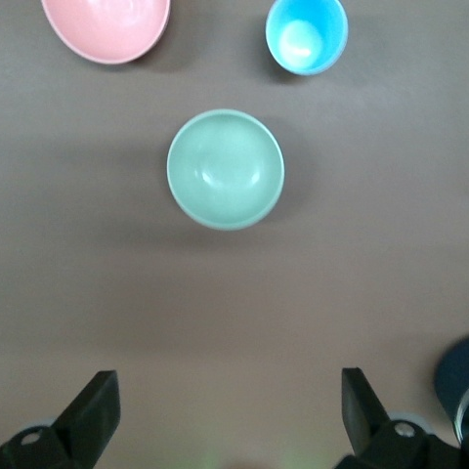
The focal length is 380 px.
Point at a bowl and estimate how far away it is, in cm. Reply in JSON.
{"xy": [225, 158], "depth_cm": 47.5}
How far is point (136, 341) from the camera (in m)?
0.572
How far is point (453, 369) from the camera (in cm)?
53.4
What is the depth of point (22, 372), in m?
0.601
